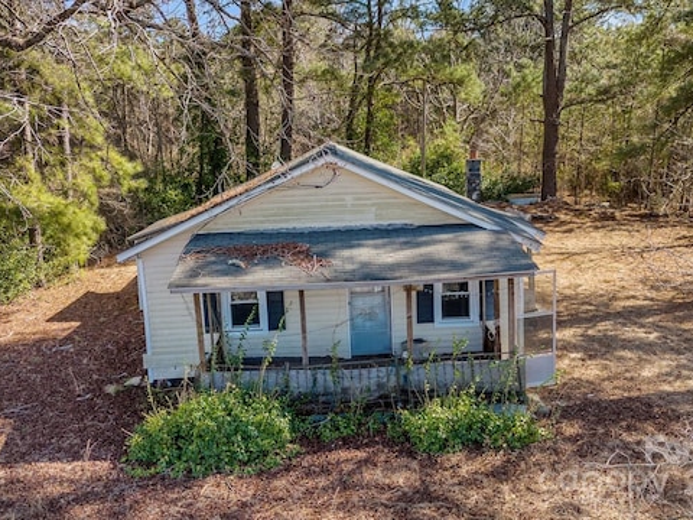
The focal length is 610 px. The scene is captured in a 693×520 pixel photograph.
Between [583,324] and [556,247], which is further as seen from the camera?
[556,247]

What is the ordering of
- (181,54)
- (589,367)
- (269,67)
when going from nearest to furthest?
(181,54) < (269,67) < (589,367)

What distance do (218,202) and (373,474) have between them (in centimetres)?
555

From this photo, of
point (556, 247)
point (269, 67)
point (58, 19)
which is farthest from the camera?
point (556, 247)

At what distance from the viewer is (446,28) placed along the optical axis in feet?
76.4

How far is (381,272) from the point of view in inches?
361

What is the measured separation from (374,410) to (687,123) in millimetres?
18130

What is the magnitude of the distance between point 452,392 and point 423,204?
3520 millimetres

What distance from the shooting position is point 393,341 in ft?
35.9

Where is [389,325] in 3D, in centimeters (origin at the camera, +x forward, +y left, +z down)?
(1090, -76, 117)

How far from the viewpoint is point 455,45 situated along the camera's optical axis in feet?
76.3

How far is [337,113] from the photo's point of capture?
2594 cm

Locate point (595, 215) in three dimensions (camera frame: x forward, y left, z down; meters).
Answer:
(24.89, -10.07, -1.78)

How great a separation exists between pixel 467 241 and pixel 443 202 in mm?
881

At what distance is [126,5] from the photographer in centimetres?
624

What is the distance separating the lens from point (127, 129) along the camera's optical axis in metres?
27.2

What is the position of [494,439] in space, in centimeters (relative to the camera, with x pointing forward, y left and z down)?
(854, -206, 251)

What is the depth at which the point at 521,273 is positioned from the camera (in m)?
9.01

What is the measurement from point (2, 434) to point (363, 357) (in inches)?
231

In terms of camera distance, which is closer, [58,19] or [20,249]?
[58,19]

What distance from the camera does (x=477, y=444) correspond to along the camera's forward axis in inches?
340

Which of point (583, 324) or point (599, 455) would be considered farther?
point (583, 324)

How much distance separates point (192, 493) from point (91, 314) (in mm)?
8980
